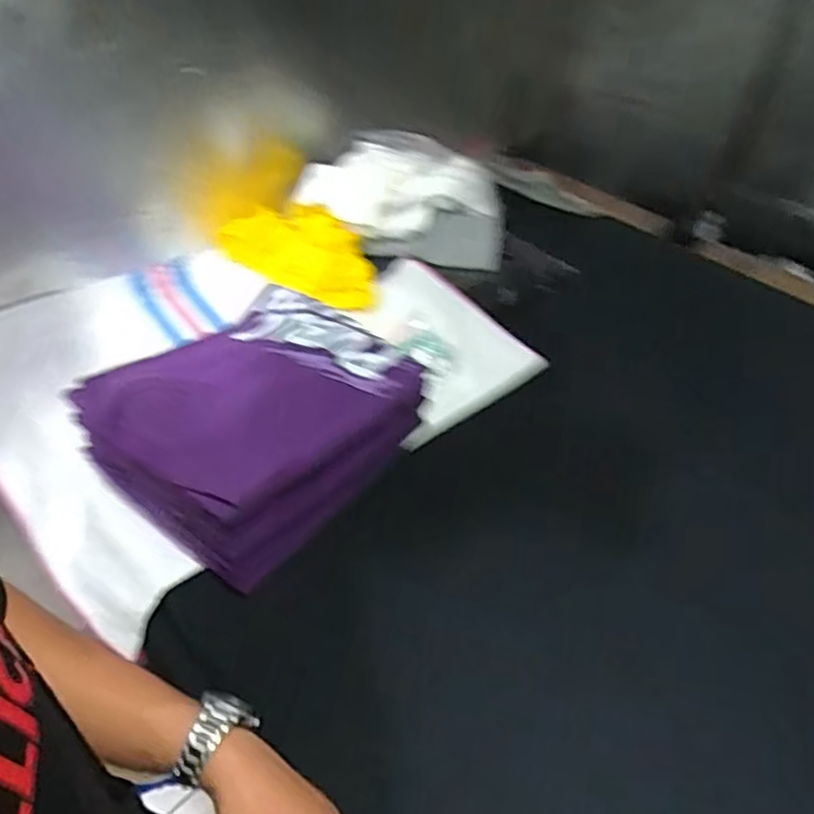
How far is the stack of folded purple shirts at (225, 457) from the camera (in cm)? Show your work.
Opposite edges: (138, 511), (347, 316)
Real span ~ 34.8 cm
Apparent span = sqrt((347 - 138)**2 + (511 - 316)**2) = 286 px
Focal length ~ 630 px
Distance from the camera = focal length * real span / apparent span = 630 * 34.8 / 286 = 76.7 cm
